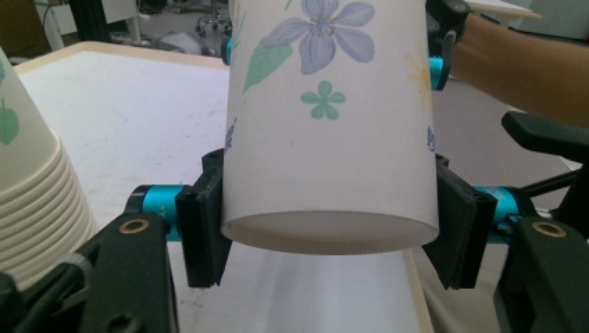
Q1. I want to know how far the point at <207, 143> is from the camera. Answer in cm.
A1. approx. 33.9 cm

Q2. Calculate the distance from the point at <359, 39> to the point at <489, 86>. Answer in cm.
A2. approx. 31.8 cm

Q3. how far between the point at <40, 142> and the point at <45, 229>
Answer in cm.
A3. approx. 4.0 cm

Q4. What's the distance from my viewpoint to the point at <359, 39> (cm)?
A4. approx. 6.1 cm

